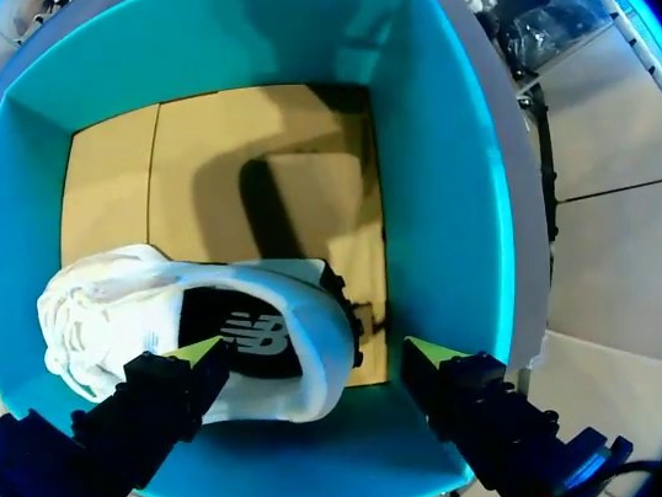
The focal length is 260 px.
Is the camera more than 40 cm away from point (291, 87)? Answer yes or no.
=> No
Could you check if point (407, 313) is closer to the camera than 37 cm? Answer yes or no.
=> Yes
What's the distance from my viewpoint to point (133, 85) (centimetres)? Number only.
=> 15.3
What's the length of the vector from point (291, 87) to point (449, 188) (centimetres)? Number only.
=> 18.3
In three-dimensional space, how far apart are point (407, 313) and point (500, 260) (centimetres)? Number only.
=> 9.9
How far does point (449, 188) lie from the point of view of this shot (centimetres)? Number only.
=> 11.7
How far into the scene is point (497, 373), counting from the camera (centimetres)? Number only.
=> 6.5
